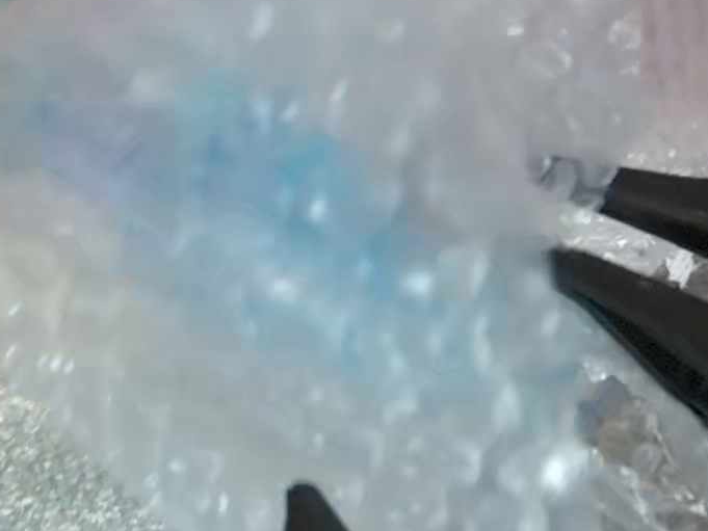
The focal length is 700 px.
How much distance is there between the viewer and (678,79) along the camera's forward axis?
0.910ft

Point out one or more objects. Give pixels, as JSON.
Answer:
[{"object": "bubbles", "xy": [279, 206]}]

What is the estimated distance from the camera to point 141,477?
25.6 cm

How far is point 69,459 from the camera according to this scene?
234 mm

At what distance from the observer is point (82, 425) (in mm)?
229
